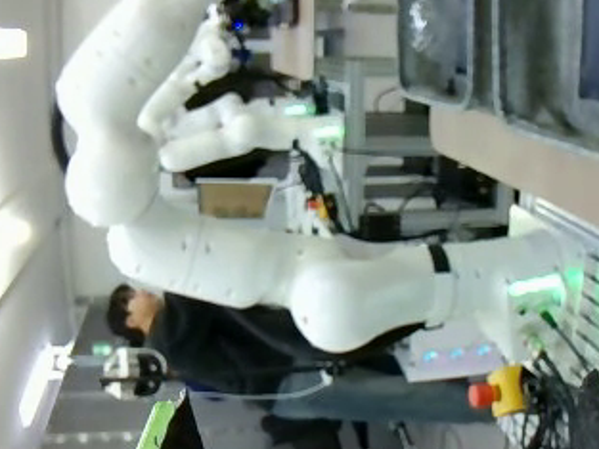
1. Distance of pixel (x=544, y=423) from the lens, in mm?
978 mm or so.
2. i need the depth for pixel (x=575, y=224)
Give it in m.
I'd say 0.922 m.
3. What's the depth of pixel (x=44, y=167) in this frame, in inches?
174.6 in, roughly.
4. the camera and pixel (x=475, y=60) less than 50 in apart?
yes
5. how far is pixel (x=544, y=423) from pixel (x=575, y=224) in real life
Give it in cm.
Roughly 30.6 cm in a straight line.
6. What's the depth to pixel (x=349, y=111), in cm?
It's roughly 244.0 cm from the lens.
